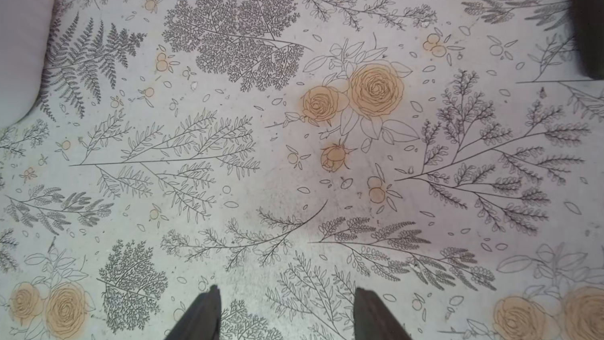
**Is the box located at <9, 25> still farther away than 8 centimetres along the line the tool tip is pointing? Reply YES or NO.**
YES

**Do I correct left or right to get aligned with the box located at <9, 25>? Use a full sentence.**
From the hand's current position, the box located at <9, 25> is to the left.

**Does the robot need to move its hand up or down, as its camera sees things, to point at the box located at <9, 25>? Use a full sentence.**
In my own camera frame, to point at the box located at <9, 25> I have to go up.

